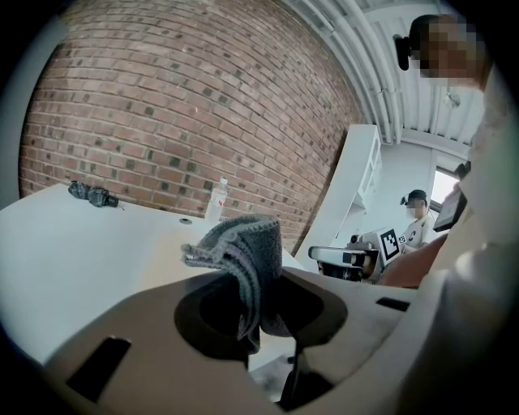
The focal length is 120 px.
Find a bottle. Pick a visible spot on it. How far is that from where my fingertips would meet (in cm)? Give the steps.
Where the fingertips would meet: at (266, 263), depth ~ 11.0 cm
Bottle: at (219, 194), depth ~ 53.3 cm
Ahead = object depth - fingertip depth = 53.3 - 11.0 = 42.3 cm
Right of the fingertips ~ -18.2 cm
Down from the fingertips ~ -10.9 cm
Total distance = sqrt(ahead**2 + right**2 + down**2) = sqrt(42.3**2 + (-18.2)**2 + (-10.9)**2) = 47.3 cm
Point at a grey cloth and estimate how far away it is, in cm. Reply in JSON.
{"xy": [244, 246], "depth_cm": 6.9}
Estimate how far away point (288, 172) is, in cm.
81.1
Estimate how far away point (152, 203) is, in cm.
46.9
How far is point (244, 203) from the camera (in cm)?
72.7
